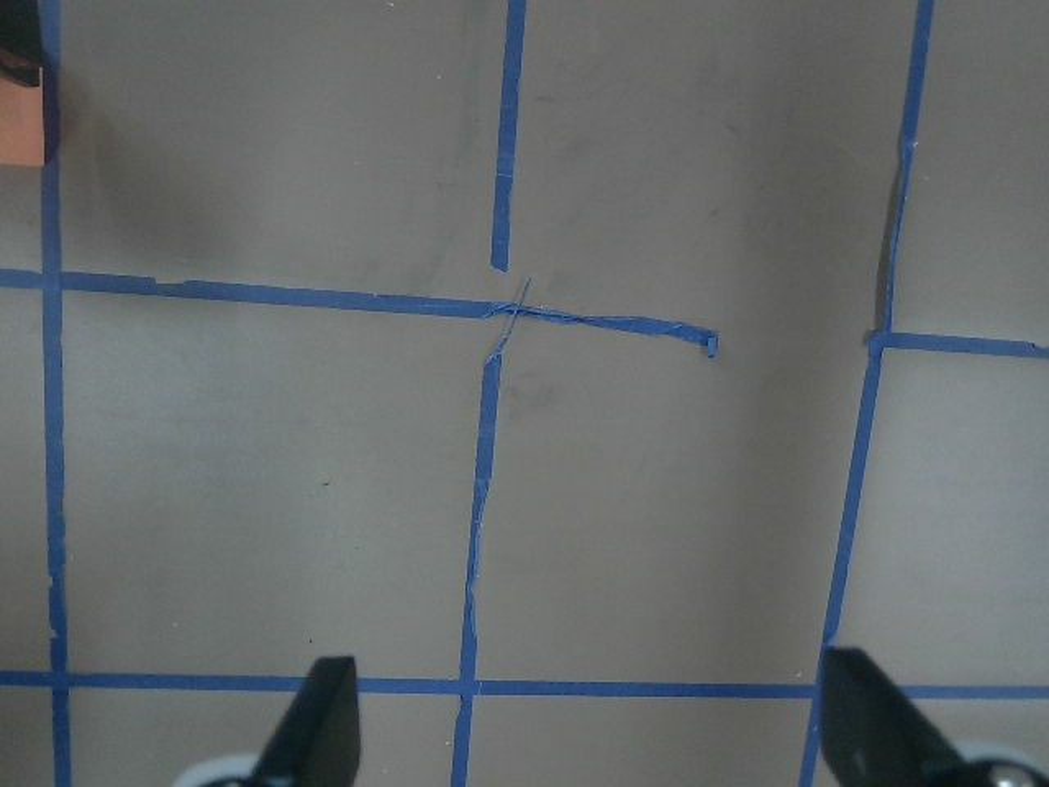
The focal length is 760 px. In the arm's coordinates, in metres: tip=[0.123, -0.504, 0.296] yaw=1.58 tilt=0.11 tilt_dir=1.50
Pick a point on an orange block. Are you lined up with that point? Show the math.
Orange block: at (20, 102)
Where the gripper would land: (496, 437)
Offset right in the picture ≈ -0.237 m
Offset up in the picture ≈ 0.185 m
Picture right, in the arm's axes = (cos(yaw), sin(yaw)) = (cos(1.58), sin(1.58)) = (-0.009, 1.000)
Picture up, in the arm's axes = (-sin(yaw), cos(yaw)) = (-1.000, -0.009)
Move = offset right * picture right + offset up * picture up = -0.237 * (-0.009, 1.000) + 0.185 * (-1.000, -0.009) = (-0.183, -0.239) m
Goal = tip + move = (0.123, -0.504) + (-0.183, -0.239) = (-0.060, -0.743) m
Distance to move = sqrt((-0.183)^2 + (-0.239)^2) = 0.301 m
Lined up (within 0.02 m)? 0.301 >= 0.02, so no
